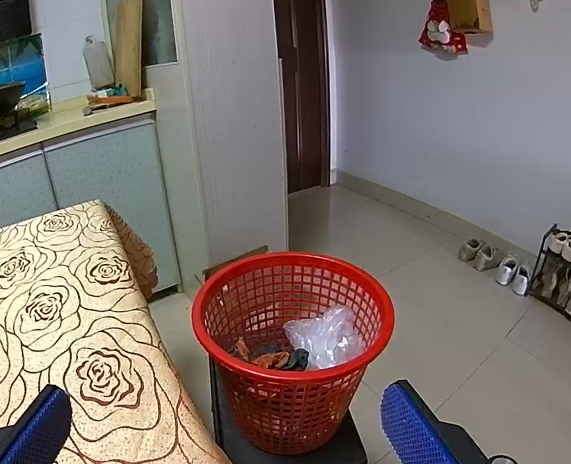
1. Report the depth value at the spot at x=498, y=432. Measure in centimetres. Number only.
90
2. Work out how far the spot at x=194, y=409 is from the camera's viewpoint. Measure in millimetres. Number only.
262
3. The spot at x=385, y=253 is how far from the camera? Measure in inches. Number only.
71
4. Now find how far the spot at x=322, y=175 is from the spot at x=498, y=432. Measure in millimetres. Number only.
2002
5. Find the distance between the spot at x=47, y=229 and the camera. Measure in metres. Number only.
0.56
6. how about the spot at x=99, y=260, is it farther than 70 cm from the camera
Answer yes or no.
no
